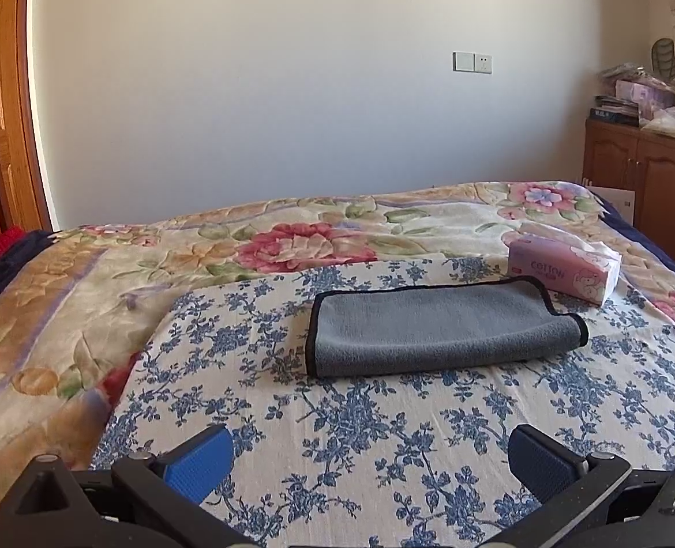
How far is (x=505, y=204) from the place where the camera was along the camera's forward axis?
99.5cm

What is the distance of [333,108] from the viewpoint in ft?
5.46

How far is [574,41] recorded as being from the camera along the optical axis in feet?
5.08

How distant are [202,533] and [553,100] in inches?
81.50

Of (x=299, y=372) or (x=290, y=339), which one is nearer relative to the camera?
(x=299, y=372)

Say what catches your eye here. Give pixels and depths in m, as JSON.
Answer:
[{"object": "grey towel", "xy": [445, 334], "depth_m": 0.450}, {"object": "pink tissue box", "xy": [563, 271], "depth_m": 0.533}, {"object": "blue-flowered white cloth", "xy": [370, 449], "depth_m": 0.316}, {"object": "floral bedspread", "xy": [52, 334], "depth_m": 0.544}]

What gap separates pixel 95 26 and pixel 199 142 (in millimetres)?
765

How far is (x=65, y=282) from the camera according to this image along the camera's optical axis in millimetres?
677

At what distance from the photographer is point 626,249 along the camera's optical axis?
0.74 meters

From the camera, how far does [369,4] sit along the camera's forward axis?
58.65 inches

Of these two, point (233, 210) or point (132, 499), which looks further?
point (233, 210)

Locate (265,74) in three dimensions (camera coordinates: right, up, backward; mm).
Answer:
(-299, 811, -1589)

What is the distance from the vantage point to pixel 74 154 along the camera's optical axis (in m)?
1.63

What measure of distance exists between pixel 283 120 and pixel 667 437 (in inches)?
65.95

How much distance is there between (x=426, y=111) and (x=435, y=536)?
5.627ft

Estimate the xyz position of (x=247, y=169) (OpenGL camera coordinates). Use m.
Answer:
(-0.377, 0.444, -1.739)

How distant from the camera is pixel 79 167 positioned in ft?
5.43

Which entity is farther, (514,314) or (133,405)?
(514,314)
